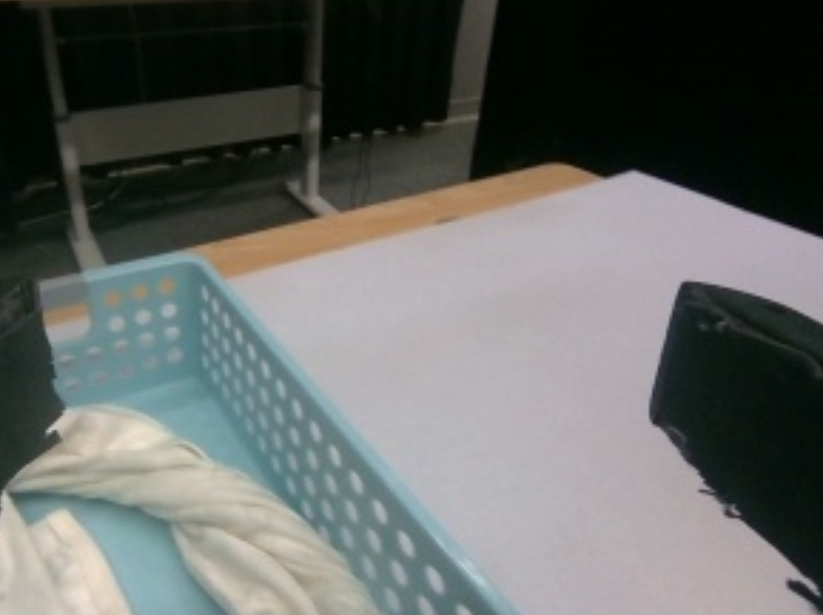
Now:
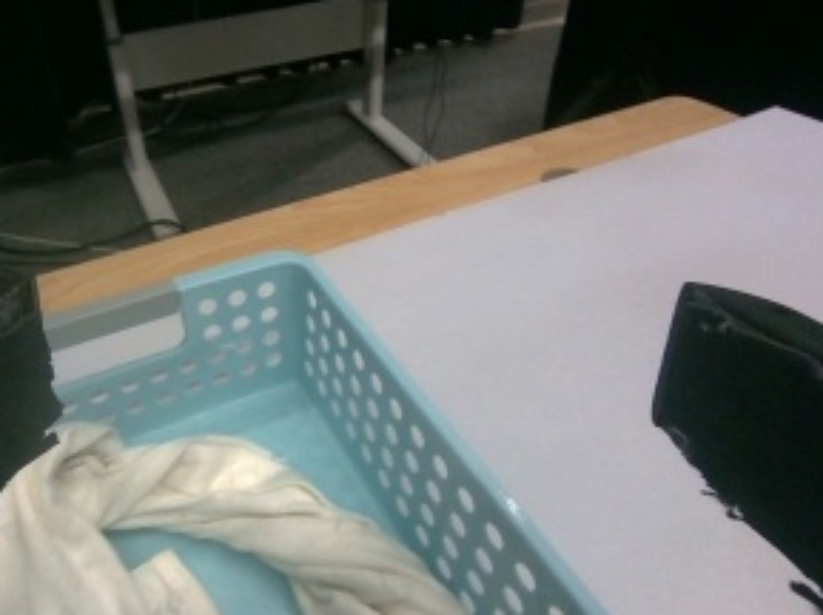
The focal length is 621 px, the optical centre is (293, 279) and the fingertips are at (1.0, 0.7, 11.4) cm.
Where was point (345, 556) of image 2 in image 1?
[217, 496]
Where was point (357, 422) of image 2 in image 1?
[253, 413]
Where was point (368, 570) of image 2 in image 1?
[236, 505]
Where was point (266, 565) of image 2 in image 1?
[150, 515]
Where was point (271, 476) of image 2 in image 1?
[161, 442]
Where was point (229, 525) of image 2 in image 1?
[118, 482]
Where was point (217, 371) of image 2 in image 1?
[121, 362]
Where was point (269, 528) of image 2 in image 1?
[153, 481]
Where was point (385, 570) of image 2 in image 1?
[251, 505]
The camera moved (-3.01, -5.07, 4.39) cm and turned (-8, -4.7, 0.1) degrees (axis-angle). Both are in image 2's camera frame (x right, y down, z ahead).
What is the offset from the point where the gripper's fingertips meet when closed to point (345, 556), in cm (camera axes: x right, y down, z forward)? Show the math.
In image 1: (217, 496)
Lens distortion: small
With the camera's turn undone = (217, 496) rotated by (8, 4.7, -0.1) degrees = (271, 402)
Parallax in y = 402 − 556 = -154 px
Pixels from centre = 402 − 279 = 123 px
Depth = (focal length × move down − pixels from centre × move ahead) / parallax = (621 × (-5.07) − 123 × 4.39) / (-154) = (-3148.47 − 539.97) / (-154) = -3688.44 / (-154) = 24.0 cm
Right of the camera = (x − centre x) × depth / focal length = (345 − 293) × 24.0 / 621 = 2.0 cm
Down from the camera = (y − centre y) × depth / focal length = (556 − 279) × 24.0 / 621 = 10.7 cm
From the fingertips = (right, down, depth) − fingertips = (2.0, 10.7, 24.0) − (1.0, 0.7, 11.4) = (1.0, 10.0, 12.6) cm
Would closing now pinch that exact spot? no
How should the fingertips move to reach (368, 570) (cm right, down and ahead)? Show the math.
In image 1: (236, 505)
Lens distortion: small
With the camera's turn undone = (236, 505) rotated by (8, 4.7, -0.1) degrees = (289, 410)
Parallax in y = 410 − 570 = -160 px
Pixels from centre = 410 − 279 = 131 px
Depth = (focal length × move down − pixels from centre × move ahead) / parallax = (621 × (-5.07) − 131 × 4.39) / (-160) = (-3148.47 − 575.09) / (-160) = -3723.56 / (-160) = 23.3 cm
Right of the camera = (x − centre x) × depth / focal length = (368 − 293) × 23.3 / 621 = 2.8 cm
Down from the camera = (y − centre y) × depth / focal length = (570 − 279) × 23.3 / 621 = 10.9 cm
From the fingertips = (right, down, depth) − fingertips = (2.8, 10.9, 23.3) − (1.0, 0.7, 11.4) = (1.8, 10.2, 11.9) cm
Would closing now pinch that exact spot? no
